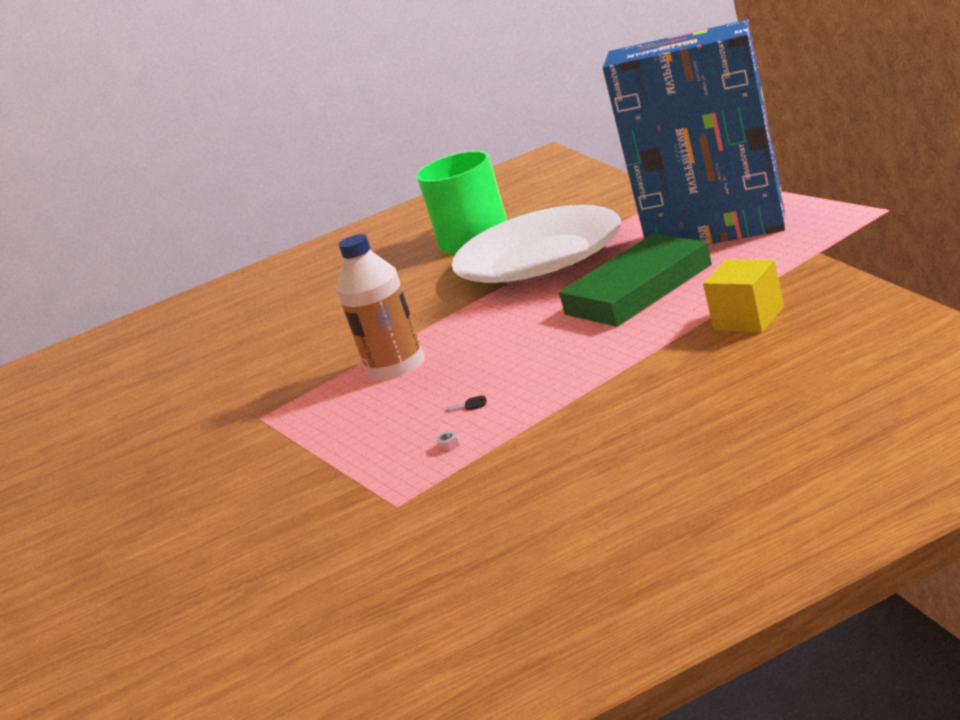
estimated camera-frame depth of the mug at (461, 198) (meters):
1.61
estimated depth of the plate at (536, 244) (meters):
1.59
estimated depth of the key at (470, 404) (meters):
1.28
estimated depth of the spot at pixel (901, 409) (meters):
1.07
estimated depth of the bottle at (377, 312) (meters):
1.35
